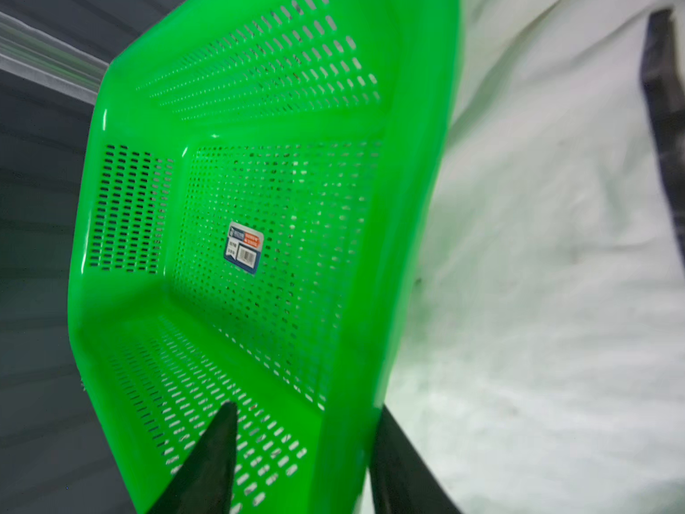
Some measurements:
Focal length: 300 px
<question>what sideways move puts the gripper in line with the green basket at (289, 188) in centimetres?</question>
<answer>left 0.5</answer>
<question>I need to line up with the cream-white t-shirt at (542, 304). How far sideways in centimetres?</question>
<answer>right 12.1</answer>
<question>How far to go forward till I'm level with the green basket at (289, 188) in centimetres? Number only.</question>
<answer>14.6</answer>
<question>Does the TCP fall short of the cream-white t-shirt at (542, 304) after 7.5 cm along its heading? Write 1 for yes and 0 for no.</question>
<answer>0</answer>
